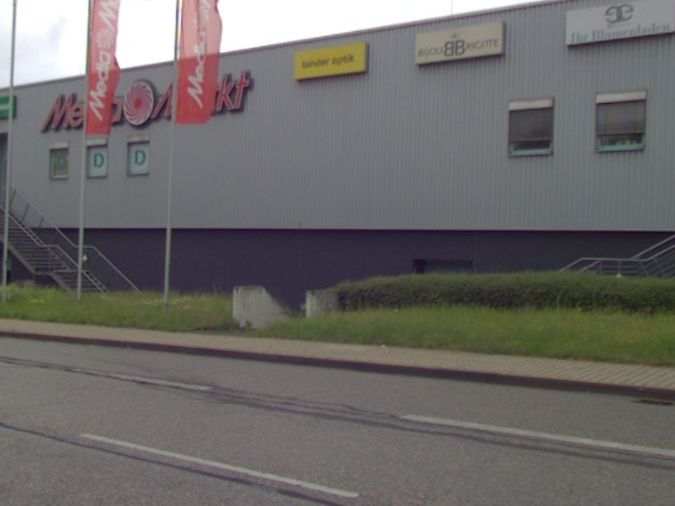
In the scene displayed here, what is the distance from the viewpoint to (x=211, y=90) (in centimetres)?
2077

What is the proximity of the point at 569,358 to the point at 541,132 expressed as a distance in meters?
17.2

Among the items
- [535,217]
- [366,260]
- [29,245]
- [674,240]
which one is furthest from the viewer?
[29,245]

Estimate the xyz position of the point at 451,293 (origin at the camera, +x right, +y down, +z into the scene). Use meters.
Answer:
(2.55, 0.91, 19.58)

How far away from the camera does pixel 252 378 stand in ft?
41.6

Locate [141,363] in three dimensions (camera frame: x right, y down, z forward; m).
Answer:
(-3.43, 1.88, 14.33)

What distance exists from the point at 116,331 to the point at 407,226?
12.5 metres

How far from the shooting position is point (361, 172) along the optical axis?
98.9ft

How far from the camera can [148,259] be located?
35775 millimetres

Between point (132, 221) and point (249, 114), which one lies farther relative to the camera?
point (132, 221)

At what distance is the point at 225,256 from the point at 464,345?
63.5 feet

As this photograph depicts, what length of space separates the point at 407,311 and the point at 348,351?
4178 mm

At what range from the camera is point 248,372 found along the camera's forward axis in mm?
13323

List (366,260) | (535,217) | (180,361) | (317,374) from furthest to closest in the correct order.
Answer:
(366,260) → (535,217) → (180,361) → (317,374)

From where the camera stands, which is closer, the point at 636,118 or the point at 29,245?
the point at 636,118

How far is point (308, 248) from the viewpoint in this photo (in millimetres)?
31459

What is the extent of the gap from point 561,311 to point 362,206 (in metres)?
13.3

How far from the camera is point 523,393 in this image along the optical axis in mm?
11535

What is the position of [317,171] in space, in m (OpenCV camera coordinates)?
(-0.80, -2.94, 31.09)

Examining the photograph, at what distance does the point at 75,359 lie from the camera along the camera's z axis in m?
14.7

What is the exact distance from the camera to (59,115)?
38.4m

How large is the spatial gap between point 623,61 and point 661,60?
1.02 m

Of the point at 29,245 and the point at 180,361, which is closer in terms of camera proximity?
the point at 180,361
